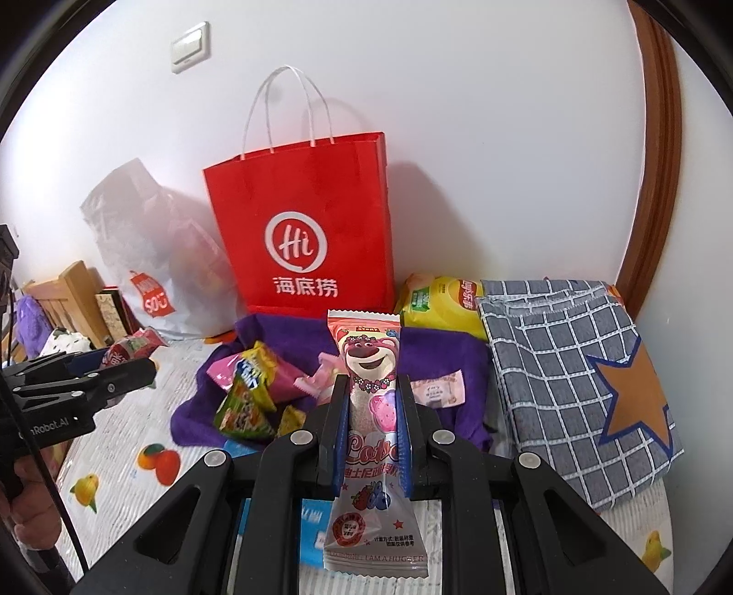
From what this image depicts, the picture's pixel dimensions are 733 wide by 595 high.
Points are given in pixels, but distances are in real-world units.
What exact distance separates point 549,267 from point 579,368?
20.4 cm

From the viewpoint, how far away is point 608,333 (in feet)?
0.977

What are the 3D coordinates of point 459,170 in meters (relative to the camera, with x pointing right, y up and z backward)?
(0.128, 0.204, -0.360)

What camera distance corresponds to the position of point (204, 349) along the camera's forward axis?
0.406 metres

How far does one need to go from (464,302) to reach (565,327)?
6.23 inches

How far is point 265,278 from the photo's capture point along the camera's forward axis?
37.7 centimetres

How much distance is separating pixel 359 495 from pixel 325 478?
26mm

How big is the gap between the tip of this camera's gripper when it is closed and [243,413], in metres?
0.199

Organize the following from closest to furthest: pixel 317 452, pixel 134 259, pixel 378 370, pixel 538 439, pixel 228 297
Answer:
pixel 317 452
pixel 378 370
pixel 538 439
pixel 134 259
pixel 228 297

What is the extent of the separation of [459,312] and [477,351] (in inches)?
2.68

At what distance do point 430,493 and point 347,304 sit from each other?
0.319 meters

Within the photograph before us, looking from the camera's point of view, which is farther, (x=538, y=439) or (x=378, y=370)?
(x=538, y=439)

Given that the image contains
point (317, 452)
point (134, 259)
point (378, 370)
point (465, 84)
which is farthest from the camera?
point (134, 259)

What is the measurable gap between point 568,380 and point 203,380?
46.3 centimetres

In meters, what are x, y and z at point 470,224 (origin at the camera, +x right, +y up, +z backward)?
(0.154, 0.135, -0.407)

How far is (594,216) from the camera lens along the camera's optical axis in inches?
13.79

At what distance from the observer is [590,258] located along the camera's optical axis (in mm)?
398

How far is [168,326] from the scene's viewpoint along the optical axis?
40.1cm

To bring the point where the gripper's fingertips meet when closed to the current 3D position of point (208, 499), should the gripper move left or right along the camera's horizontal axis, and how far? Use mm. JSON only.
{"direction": "left", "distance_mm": 41}

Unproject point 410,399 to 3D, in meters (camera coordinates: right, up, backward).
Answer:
(0.014, -0.033, -0.100)

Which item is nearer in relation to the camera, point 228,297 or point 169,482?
point 169,482

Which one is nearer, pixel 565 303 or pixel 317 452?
pixel 317 452

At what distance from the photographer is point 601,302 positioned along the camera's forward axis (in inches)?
12.37

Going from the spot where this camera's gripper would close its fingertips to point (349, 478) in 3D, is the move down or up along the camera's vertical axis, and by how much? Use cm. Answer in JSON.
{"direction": "down", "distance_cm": 2.3}

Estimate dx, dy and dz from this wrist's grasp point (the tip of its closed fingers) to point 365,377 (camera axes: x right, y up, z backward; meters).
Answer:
(-0.004, 0.009, 0.013)

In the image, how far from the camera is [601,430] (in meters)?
0.226

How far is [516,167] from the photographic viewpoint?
0.339m
